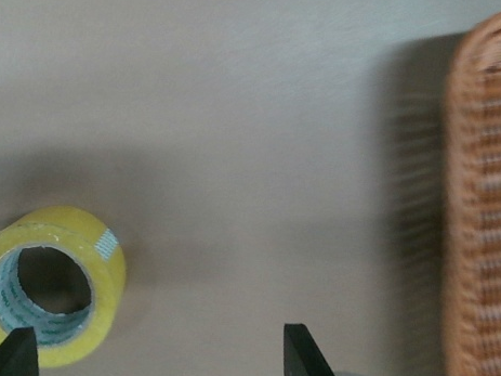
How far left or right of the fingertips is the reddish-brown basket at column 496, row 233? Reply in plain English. Taken left-right from the claw, the reddish-brown basket at column 496, row 233 is located 9.3 in right.
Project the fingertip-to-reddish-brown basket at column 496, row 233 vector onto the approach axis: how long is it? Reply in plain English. To be level with the reddish-brown basket at column 496, row 233, the gripper must still advance 5.4 in.
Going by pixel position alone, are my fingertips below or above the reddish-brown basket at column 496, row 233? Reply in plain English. In the picture, the fingertips are below the reddish-brown basket at column 496, row 233.
